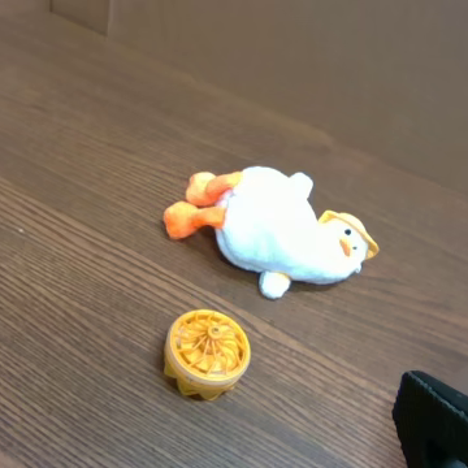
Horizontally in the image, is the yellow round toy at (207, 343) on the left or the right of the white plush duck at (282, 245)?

Left.

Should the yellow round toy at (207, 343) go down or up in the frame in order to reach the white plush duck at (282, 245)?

Up.

